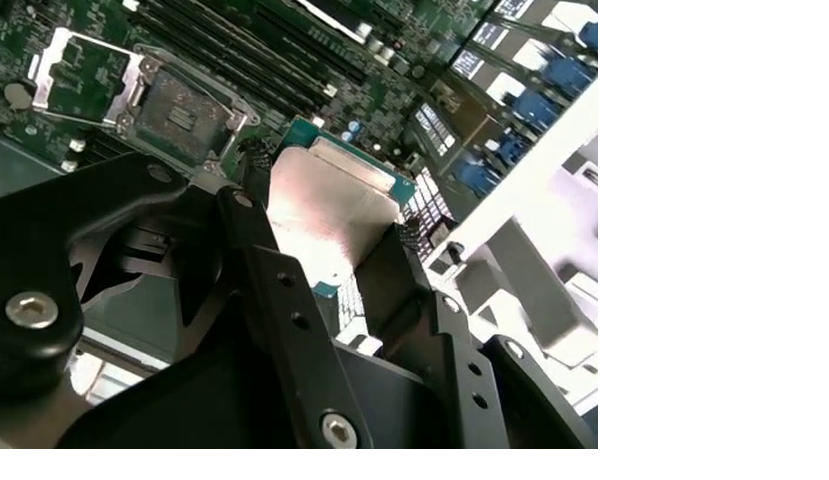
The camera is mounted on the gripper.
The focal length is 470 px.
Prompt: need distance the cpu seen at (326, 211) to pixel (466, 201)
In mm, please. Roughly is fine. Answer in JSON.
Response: {"value_mm": 133}

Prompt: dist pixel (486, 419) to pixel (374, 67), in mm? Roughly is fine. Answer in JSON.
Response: {"value_mm": 292}

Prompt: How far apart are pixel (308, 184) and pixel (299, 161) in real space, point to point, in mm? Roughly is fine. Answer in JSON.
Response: {"value_mm": 8}

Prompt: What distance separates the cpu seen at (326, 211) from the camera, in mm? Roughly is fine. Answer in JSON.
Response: {"value_mm": 144}

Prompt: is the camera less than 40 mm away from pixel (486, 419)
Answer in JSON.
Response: {"value": false}

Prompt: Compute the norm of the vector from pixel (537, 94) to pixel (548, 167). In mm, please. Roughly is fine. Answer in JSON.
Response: {"value_mm": 40}

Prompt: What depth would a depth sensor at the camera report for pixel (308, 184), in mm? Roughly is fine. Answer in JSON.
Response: {"value_mm": 139}

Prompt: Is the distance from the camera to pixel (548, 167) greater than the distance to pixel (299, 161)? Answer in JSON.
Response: {"value": true}

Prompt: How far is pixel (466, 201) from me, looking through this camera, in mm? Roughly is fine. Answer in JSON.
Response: {"value_mm": 250}

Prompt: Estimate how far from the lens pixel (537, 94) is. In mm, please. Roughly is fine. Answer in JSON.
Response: {"value_mm": 222}

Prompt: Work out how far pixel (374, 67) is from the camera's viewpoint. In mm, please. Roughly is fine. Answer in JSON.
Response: {"value_mm": 332}

